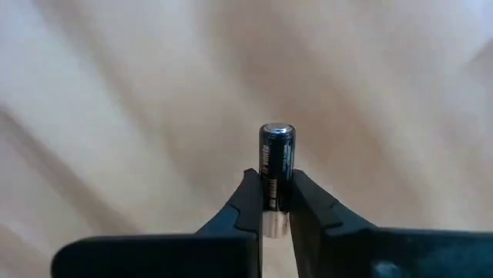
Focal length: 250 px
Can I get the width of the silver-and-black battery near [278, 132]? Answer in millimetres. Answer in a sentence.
A gripper closing on the silver-and-black battery near [278, 132] needs an opening of about 11 millimetres.
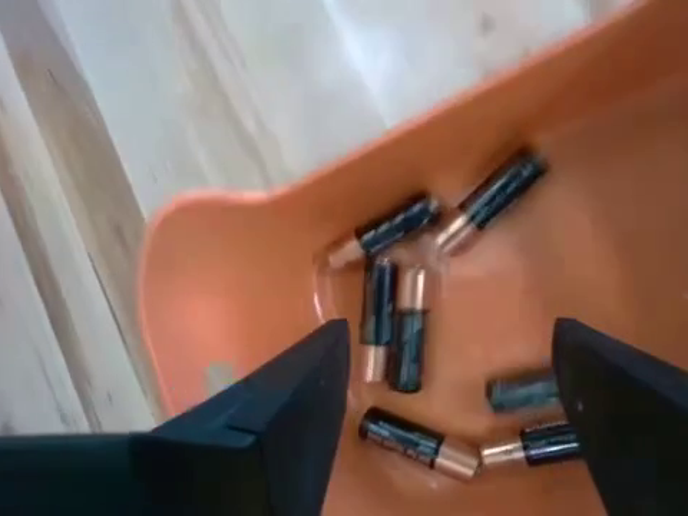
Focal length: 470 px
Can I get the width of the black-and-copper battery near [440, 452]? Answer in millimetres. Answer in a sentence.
A gripper closing on the black-and-copper battery near [440, 452] needs an opening of about 13 millimetres.
